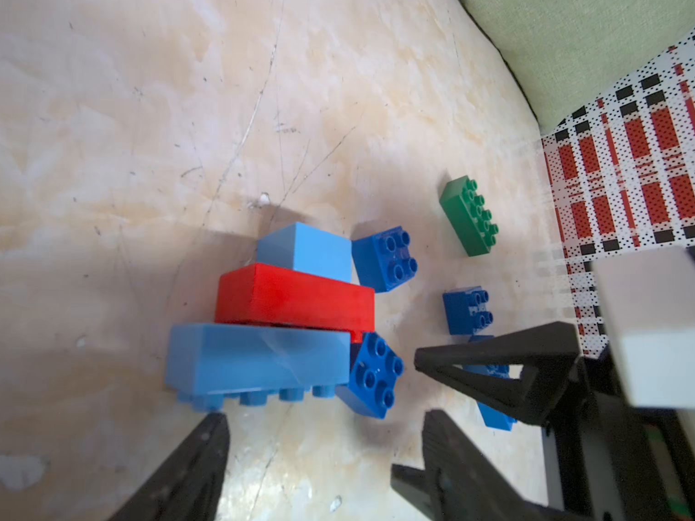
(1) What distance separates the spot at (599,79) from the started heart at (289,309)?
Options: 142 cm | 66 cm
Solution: 66 cm
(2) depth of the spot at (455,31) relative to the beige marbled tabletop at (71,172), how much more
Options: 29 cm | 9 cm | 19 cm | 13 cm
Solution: 29 cm
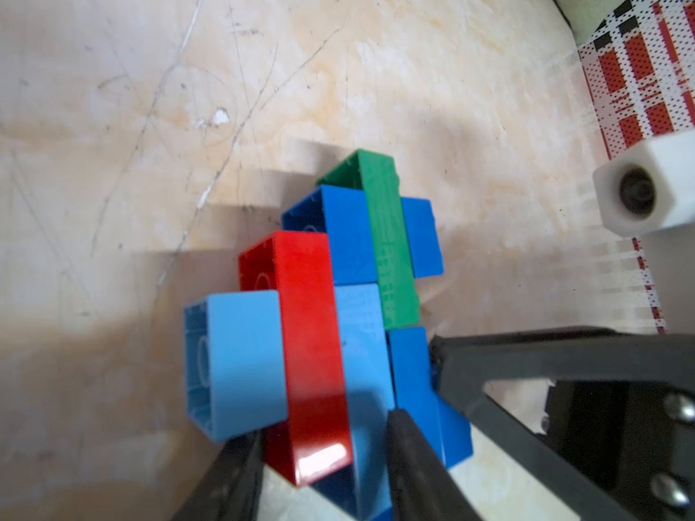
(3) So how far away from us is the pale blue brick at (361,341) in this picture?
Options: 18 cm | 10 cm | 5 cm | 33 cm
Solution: 10 cm
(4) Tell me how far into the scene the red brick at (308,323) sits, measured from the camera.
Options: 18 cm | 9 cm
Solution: 9 cm
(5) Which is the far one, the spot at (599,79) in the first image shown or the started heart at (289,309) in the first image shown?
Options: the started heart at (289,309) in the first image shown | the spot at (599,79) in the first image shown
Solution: the spot at (599,79) in the first image shown
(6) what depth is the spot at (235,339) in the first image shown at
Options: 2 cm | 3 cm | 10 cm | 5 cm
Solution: 10 cm
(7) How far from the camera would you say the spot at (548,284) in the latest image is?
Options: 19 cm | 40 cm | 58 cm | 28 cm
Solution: 28 cm
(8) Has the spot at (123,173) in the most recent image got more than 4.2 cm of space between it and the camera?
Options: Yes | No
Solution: Yes
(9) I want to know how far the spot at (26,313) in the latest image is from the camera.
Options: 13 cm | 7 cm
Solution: 7 cm
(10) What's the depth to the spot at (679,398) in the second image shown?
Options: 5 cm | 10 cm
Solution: 10 cm
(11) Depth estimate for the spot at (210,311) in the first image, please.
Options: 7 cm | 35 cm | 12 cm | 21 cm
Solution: 12 cm
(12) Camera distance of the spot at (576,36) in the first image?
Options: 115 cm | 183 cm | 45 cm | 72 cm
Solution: 45 cm
